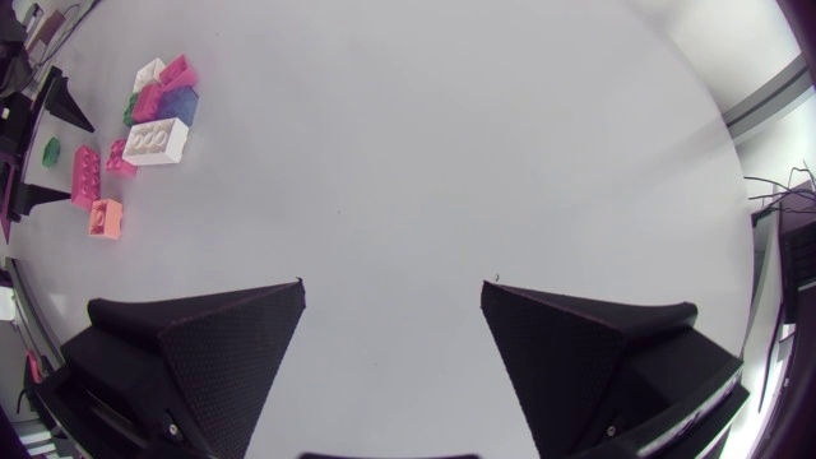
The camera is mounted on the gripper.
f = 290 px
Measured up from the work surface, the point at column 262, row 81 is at 0.0 cm.
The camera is 17.6 cm above the work surface.
